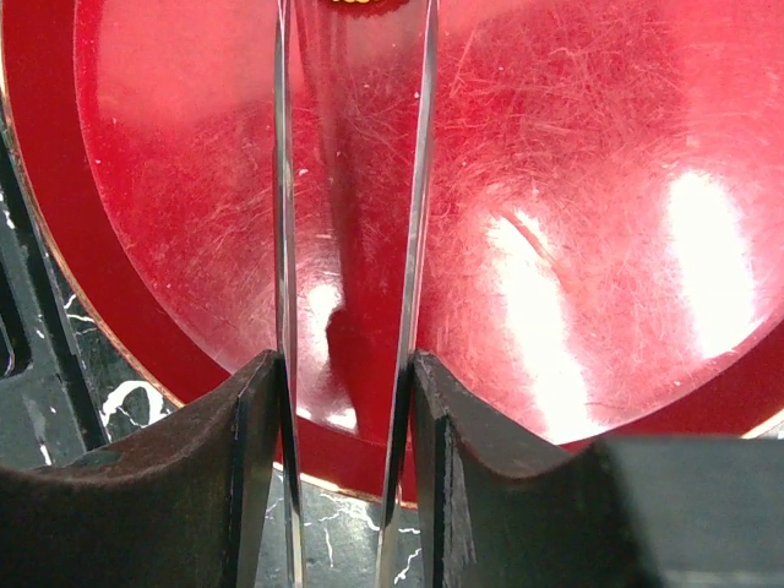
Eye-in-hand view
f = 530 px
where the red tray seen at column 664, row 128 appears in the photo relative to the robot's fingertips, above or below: above
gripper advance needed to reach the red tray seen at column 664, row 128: 7.1 centimeters
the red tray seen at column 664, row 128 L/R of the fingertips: right
